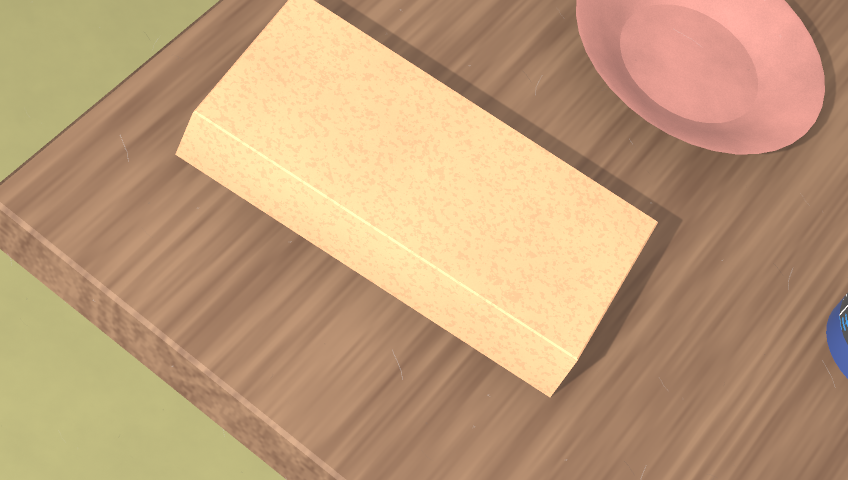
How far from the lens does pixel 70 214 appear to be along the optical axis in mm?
1041

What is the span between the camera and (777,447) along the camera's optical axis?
110.6cm

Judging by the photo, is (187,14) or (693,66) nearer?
(693,66)

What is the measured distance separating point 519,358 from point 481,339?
0.021 meters

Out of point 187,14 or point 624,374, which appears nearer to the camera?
point 624,374

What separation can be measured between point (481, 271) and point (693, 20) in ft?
0.905

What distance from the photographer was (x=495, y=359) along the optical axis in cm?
107.4

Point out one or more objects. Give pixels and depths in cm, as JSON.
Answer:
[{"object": "plate", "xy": [709, 68], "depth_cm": 124.2}]

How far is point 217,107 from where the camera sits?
1061mm

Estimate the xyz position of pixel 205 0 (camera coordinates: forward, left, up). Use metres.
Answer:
(2.308, 0.228, 0.250)

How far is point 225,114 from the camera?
106.1 centimetres

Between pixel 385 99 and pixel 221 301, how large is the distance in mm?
138

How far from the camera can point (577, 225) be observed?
1.097m

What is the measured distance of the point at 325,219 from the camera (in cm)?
106.3

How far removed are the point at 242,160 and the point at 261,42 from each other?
68 millimetres

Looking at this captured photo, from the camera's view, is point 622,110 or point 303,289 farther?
point 622,110

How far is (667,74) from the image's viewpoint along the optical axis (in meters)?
1.227

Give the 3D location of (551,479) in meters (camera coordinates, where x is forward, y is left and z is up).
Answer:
(1.048, -0.060, -0.113)
